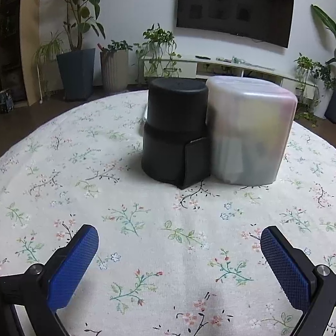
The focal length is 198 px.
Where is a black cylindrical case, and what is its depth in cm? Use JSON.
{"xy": [175, 130], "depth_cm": 21.0}
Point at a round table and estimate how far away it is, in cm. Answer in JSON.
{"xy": [147, 254], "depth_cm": 16.7}
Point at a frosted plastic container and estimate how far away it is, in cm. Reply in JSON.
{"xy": [249, 130], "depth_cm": 20.3}
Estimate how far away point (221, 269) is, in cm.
15.9
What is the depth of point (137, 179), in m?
0.247
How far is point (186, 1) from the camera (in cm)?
149.2
